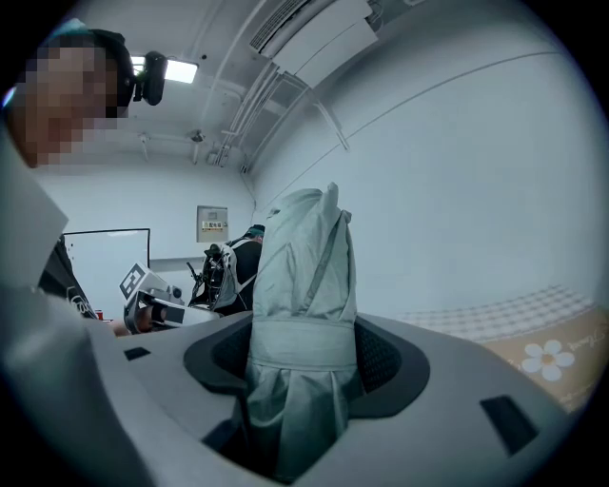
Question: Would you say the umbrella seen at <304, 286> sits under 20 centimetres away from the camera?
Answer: yes

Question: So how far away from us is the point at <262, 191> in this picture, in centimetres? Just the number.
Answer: 214.0

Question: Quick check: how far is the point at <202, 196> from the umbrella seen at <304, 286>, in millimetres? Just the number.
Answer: 2412

